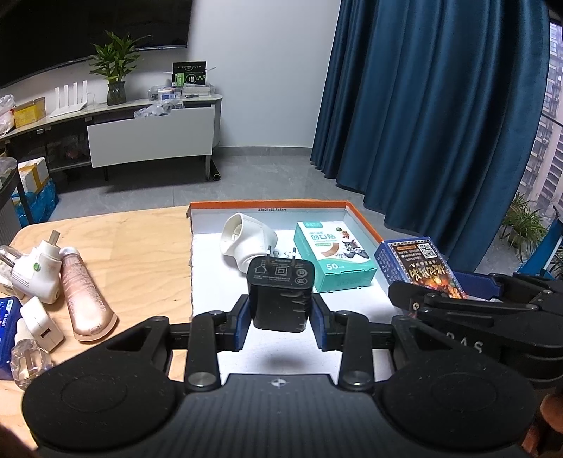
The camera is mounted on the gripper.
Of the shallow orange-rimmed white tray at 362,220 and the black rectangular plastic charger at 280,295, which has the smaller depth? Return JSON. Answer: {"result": "black rectangular plastic charger"}
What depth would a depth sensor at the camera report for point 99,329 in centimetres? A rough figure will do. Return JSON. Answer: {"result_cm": 20}
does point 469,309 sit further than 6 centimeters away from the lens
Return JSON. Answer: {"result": true}
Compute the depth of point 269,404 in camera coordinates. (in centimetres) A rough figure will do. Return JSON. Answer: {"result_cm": 5}
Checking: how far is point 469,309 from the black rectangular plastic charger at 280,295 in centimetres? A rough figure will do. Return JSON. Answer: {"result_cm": 10}
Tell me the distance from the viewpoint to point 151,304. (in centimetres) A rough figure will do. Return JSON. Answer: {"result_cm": 25}
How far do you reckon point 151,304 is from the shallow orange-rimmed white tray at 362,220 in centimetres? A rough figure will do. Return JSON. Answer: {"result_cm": 29}
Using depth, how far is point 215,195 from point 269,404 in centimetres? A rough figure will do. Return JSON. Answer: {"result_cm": 126}
